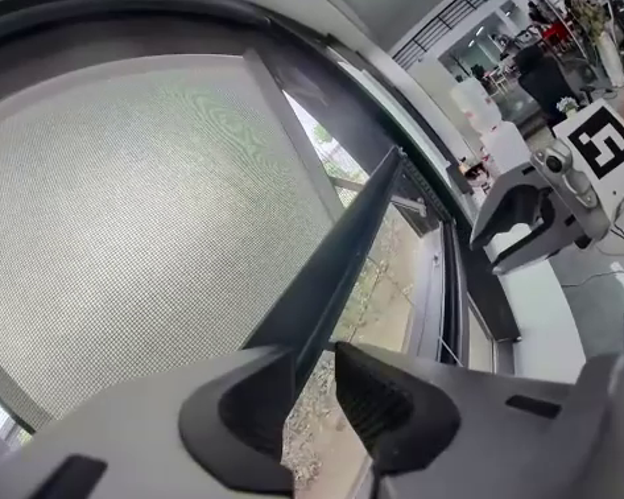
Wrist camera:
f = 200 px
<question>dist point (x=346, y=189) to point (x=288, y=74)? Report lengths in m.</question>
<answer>0.38 metres.</answer>
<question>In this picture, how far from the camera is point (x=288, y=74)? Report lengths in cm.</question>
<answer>46 centimetres.</answer>
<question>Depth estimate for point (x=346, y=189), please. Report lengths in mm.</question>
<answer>594 millimetres.</answer>
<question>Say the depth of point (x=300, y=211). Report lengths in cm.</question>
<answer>54 centimetres.</answer>
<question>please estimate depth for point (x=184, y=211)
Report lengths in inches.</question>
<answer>12 inches.</answer>
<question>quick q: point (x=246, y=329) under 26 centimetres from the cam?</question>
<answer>No.</answer>
